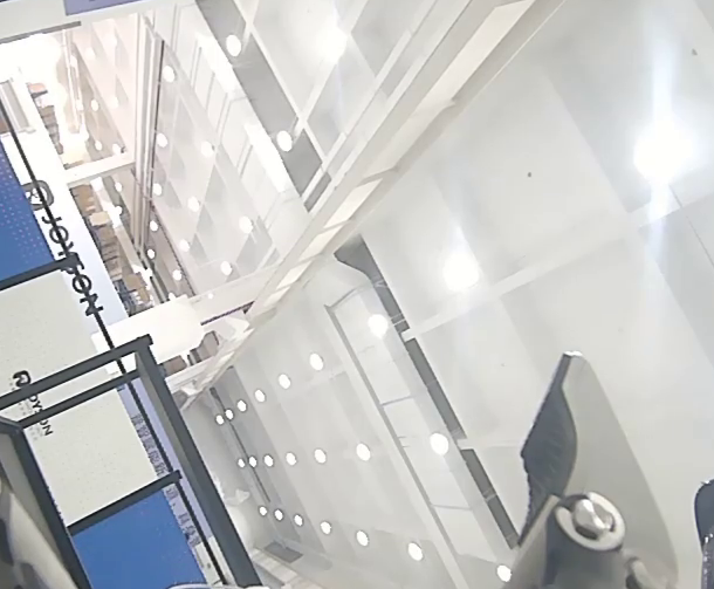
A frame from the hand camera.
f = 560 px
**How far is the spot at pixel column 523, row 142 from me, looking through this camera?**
~5.46 meters

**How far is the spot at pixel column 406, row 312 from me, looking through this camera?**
~6.32 meters

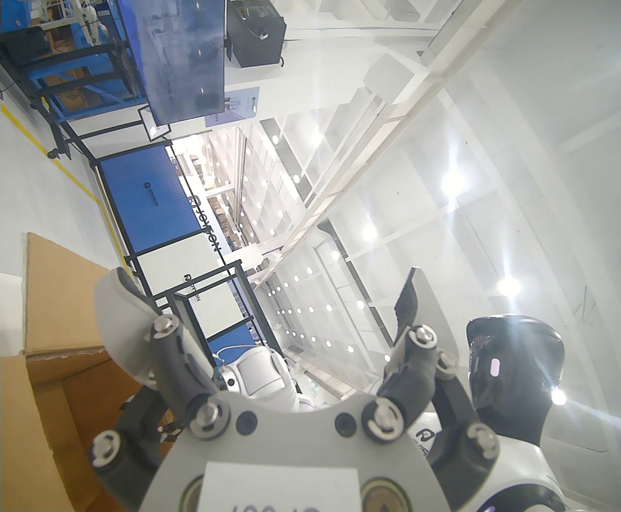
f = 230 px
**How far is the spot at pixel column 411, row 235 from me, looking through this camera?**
~5.02 meters

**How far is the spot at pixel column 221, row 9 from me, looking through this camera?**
~1.85 meters

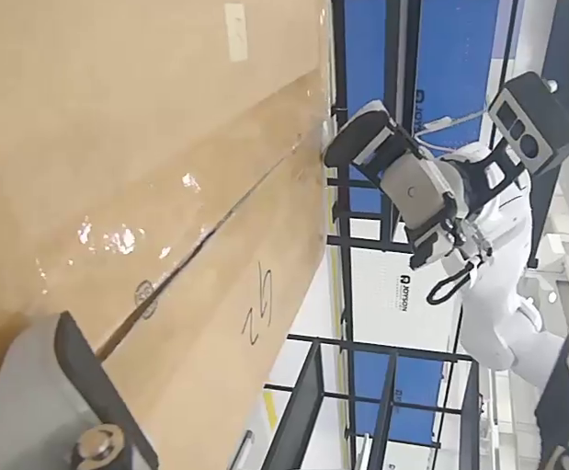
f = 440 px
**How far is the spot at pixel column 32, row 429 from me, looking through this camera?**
~0.08 meters

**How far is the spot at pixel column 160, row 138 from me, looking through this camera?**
~0.15 meters

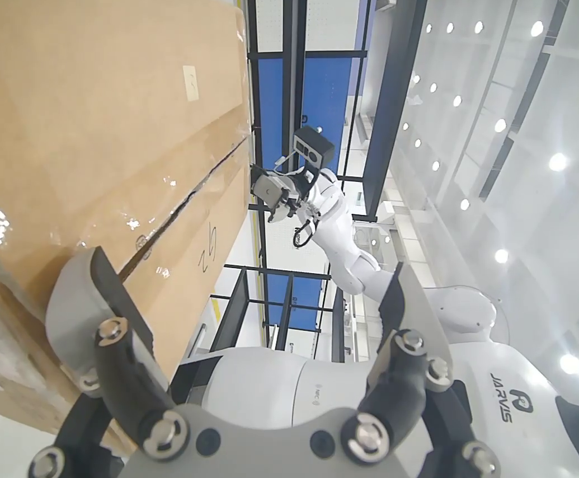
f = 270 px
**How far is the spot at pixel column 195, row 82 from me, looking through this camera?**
~0.18 meters

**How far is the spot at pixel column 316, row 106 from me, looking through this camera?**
~2.80 meters

